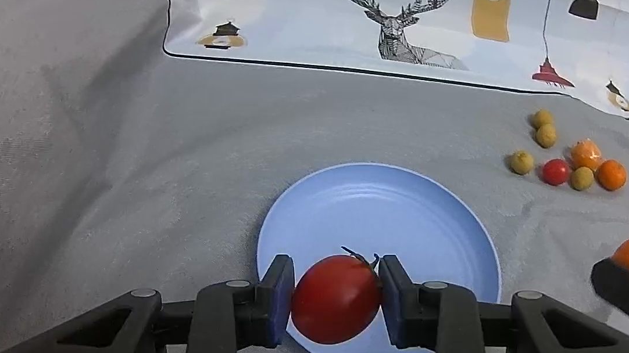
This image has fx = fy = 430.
In this picture, the round yellow-green fruit at [520, 162] is positioned, with respect to the light blue plate at [368, 209], to the right.
The way the round yellow-green fruit at [520, 162] must go, vertically in the frame, to land at the red tomato at [336, 298] is down.
Since the red tomato at [336, 298] won't move, the round yellow-green fruit at [520, 162] must go to the left in the image to meet it.
the round yellow-green fruit at [520, 162] is the destination; in depth from the camera, the red tomato at [336, 298] goes farther
the red tomato at [336, 298] is the destination; in depth from the camera, the light blue plate at [368, 209] goes closer
